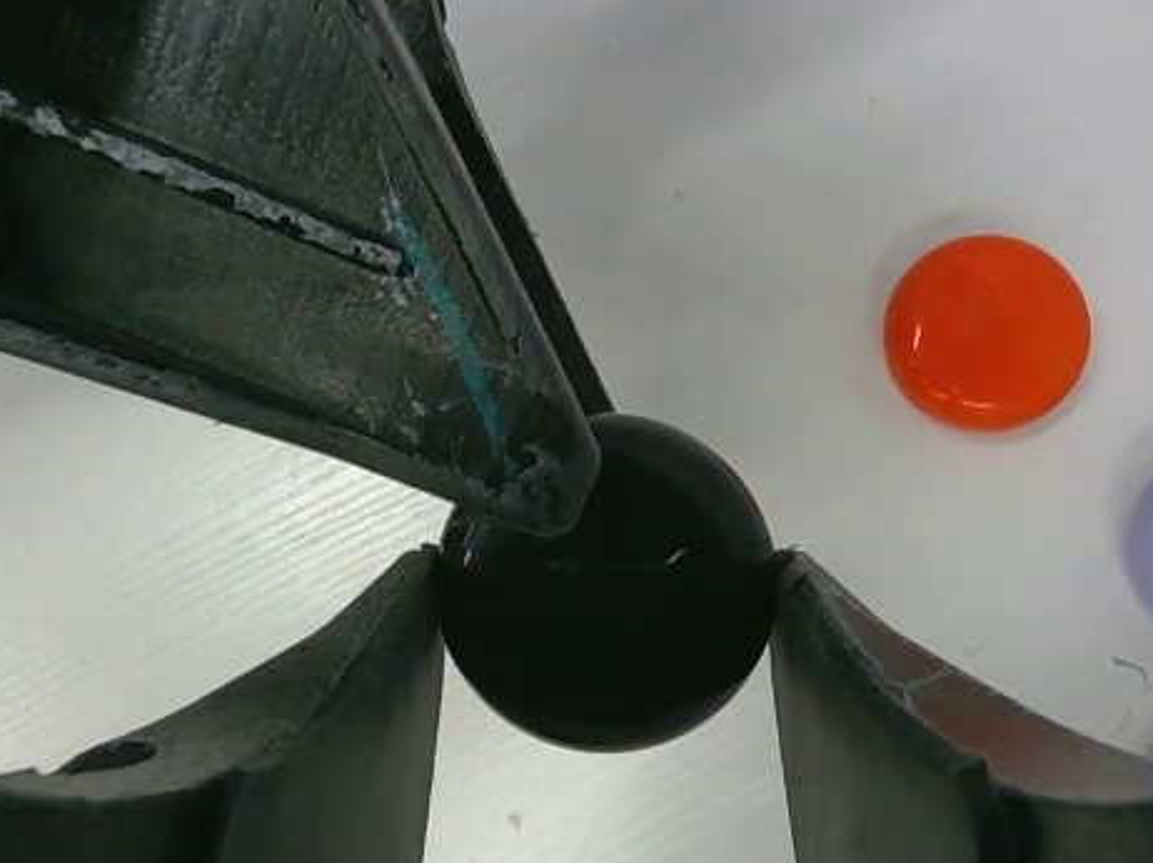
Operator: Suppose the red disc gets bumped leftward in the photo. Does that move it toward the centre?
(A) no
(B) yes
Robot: B
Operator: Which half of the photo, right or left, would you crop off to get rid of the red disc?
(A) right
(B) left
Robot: A
